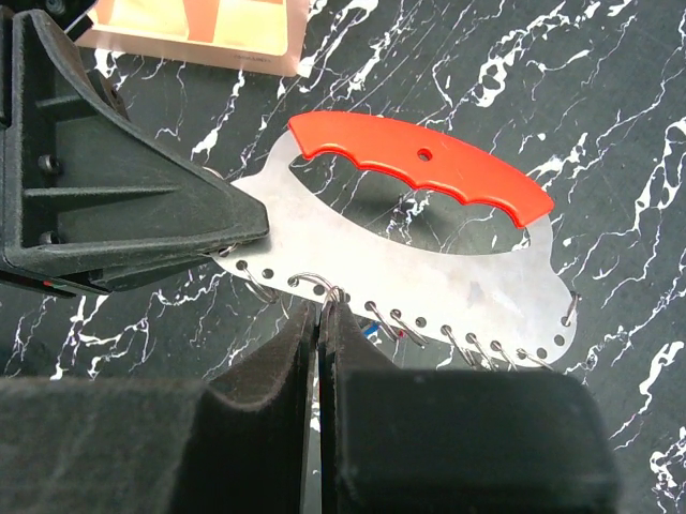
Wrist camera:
In three-dimensional space, how far apart are point [43, 129] and point [615, 402]? Answer: Approx. 42.1 centimetres
Point [139, 77] — depth? Answer: Approx. 38.3 centimetres
Depth check: which is nearer the camera, point [169, 307] or point [43, 129]? Answer: Point [43, 129]
the depth at point [153, 210]? Answer: Approx. 15.2 centimetres
I want to know how far point [185, 316] is from the camera. Answer: Approx. 38.2 centimetres
Range to point [496, 77]? Answer: Approx. 35.2 centimetres
